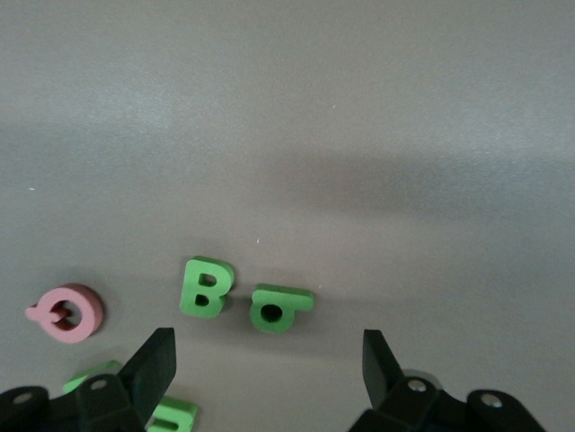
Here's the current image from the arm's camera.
- i wonder if the pink letter is wider than 0.024 m
(yes/no)
= yes
